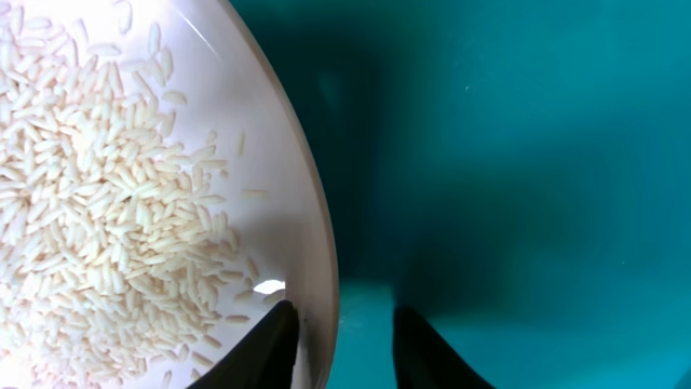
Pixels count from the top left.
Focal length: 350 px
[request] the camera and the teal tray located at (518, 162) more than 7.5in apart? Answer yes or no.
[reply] No.
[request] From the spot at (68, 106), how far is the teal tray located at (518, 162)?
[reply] Best guess: 4.3in.
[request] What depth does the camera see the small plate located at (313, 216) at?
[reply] Roughly 3.4in from the viewpoint.
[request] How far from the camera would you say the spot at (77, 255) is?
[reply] It's roughly 3.6in from the lens.
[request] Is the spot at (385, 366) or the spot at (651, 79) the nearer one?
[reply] Going with the spot at (651, 79).
